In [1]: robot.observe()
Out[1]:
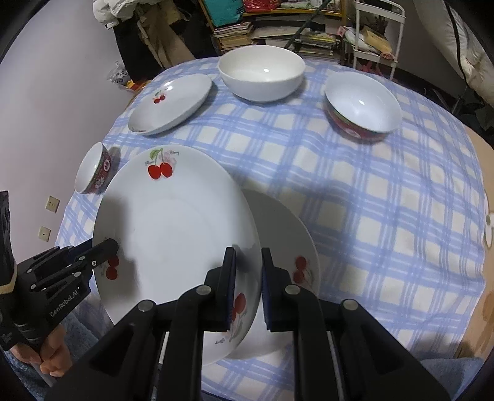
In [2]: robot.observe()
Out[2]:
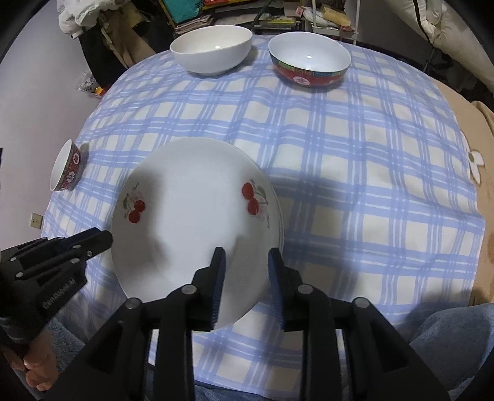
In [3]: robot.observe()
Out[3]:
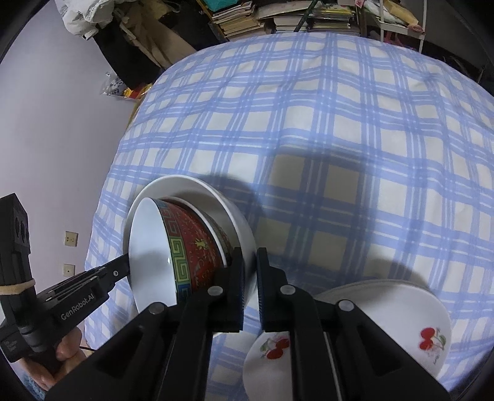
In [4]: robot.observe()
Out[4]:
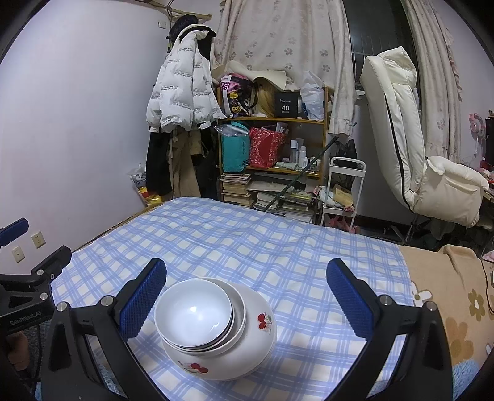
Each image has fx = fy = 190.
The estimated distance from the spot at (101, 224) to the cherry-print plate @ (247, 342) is 1.336 m.
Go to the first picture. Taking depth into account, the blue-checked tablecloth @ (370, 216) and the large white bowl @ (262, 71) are 0.294 m apart.
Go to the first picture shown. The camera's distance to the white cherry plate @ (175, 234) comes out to 0.155 m.
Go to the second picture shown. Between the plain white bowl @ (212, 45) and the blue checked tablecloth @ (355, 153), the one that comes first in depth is the blue checked tablecloth.
